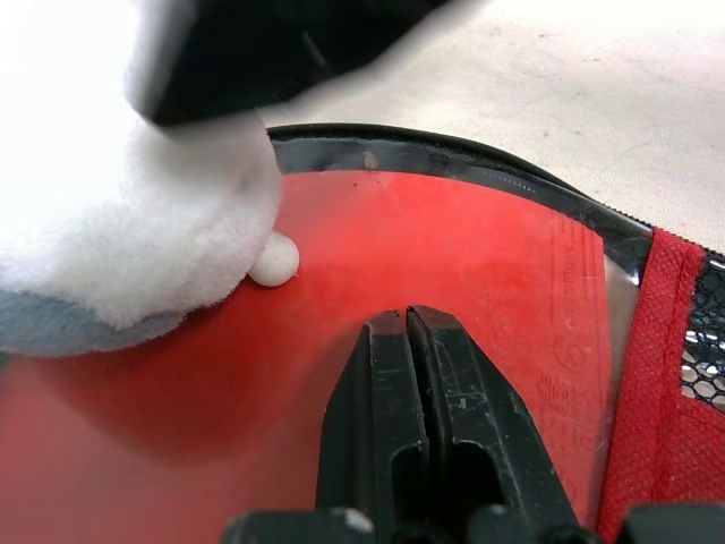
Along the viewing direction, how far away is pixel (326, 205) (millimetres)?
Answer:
128 mm
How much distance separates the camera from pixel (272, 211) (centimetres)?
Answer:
8.7 cm
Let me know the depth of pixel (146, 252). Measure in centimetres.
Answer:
6.8 cm
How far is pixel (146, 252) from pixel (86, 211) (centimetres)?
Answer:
1.0 cm
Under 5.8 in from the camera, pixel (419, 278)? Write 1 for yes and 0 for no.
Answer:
1
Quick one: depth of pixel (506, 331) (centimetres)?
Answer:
10.3 cm
